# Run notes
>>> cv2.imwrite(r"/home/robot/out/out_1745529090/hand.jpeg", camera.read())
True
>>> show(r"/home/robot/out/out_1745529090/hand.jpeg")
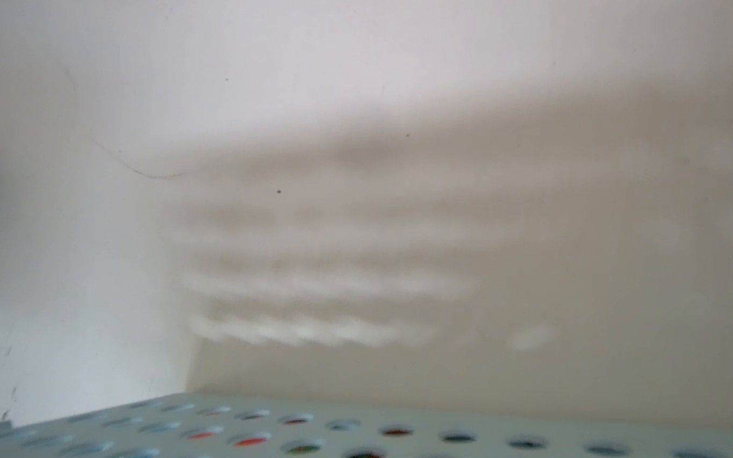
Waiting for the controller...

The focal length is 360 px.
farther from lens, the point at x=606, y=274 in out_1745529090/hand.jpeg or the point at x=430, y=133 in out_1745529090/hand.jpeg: the point at x=430, y=133 in out_1745529090/hand.jpeg
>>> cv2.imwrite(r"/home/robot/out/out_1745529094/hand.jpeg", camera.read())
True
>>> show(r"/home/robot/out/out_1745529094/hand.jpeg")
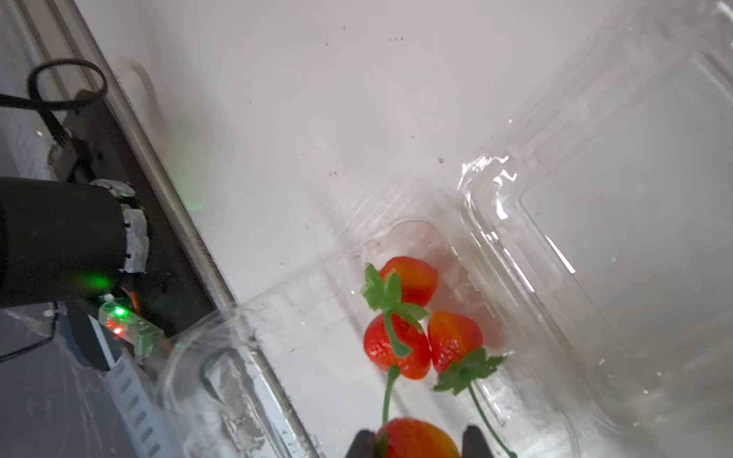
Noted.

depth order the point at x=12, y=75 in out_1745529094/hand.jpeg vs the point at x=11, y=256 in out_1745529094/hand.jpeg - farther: the point at x=12, y=75 in out_1745529094/hand.jpeg
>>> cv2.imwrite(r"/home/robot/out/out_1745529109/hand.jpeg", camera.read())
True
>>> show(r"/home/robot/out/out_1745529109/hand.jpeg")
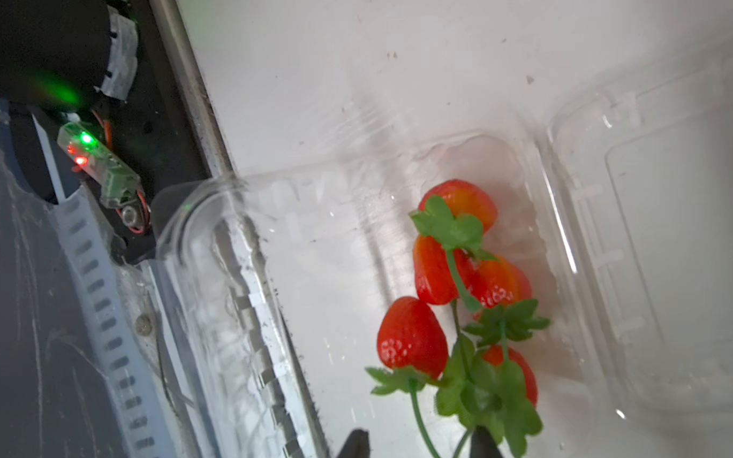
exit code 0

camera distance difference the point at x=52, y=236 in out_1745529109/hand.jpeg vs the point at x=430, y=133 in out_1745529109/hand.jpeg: 10.1 centimeters
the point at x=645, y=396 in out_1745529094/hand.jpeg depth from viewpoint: 11.0 centimeters
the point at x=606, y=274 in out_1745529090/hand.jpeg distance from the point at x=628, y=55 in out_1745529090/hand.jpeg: 5.7 centimeters
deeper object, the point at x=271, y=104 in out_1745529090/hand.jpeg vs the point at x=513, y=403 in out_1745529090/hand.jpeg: the point at x=271, y=104 in out_1745529090/hand.jpeg
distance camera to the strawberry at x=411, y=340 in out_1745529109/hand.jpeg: 10.9 centimeters
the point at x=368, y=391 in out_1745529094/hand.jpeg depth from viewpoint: 16.5 centimeters
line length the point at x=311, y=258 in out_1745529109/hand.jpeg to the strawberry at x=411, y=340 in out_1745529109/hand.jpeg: 6.9 centimeters
